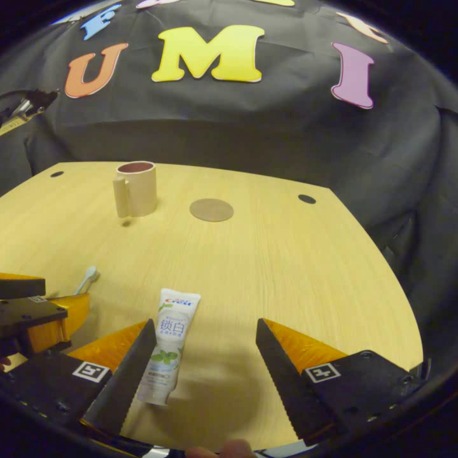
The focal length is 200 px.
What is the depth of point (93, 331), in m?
0.181
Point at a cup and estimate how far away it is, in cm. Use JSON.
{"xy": [133, 182], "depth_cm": 32.8}
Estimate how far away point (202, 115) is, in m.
0.517
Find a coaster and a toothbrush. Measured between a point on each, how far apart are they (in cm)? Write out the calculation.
Coaster: pixel (210, 208), depth ~ 42.0 cm
Toothbrush: pixel (91, 275), depth ~ 23.6 cm
Offset in the image plane ~ 20.2 cm
Depth offset = 42.0 - 23.6 = 18.4 cm
Total distance = sqrt(offset in the image plane**2 + depth offset**2) = sqrt(20.2**2 + 18.4**2) = 27.3 cm
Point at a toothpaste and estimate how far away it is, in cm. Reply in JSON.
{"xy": [179, 303], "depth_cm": 21.3}
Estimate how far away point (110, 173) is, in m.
0.547
